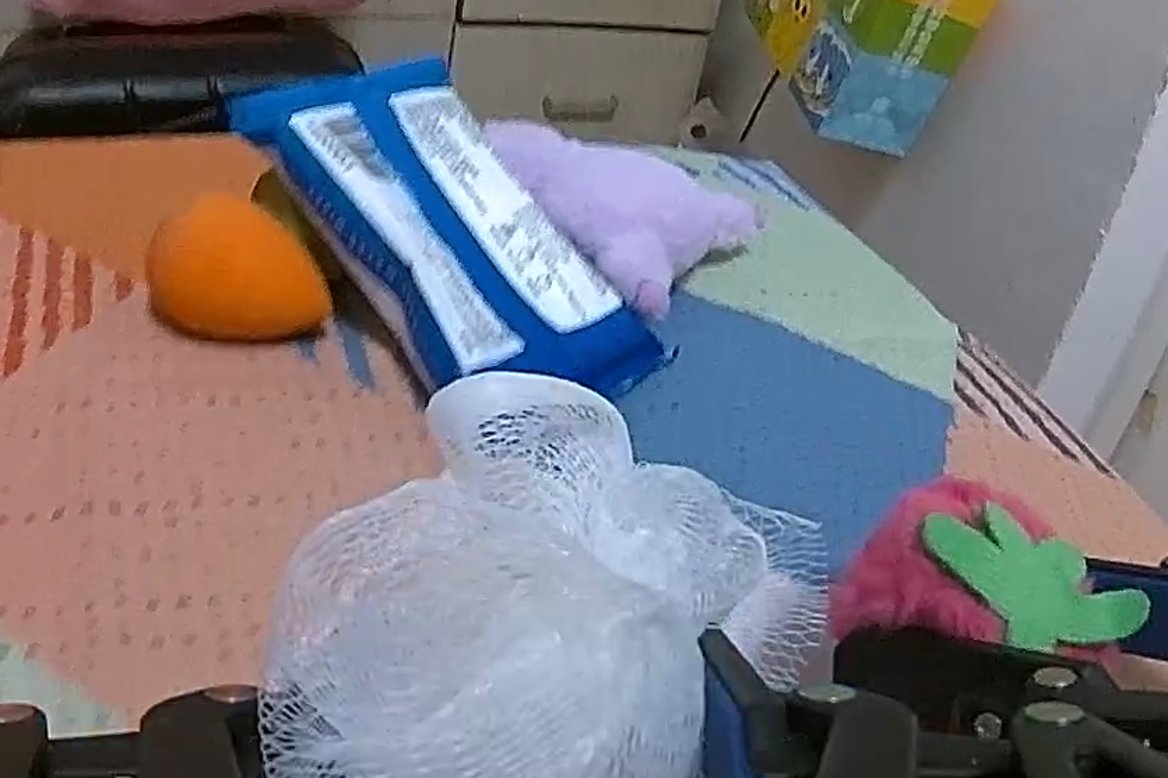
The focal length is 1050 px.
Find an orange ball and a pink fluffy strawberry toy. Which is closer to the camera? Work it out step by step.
Orange ball: pixel (227, 270), depth ≈ 27.6 cm
Pink fluffy strawberry toy: pixel (926, 549), depth ≈ 17.4 cm
Compare the depths: 17.4 < 27.6
Closer: pink fluffy strawberry toy
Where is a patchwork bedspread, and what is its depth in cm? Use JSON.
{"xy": [173, 493], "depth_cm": 23.8}
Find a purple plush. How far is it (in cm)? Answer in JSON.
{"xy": [621, 197], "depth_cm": 32.9}
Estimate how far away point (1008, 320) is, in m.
0.852
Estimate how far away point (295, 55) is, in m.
0.890
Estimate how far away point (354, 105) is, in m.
0.297
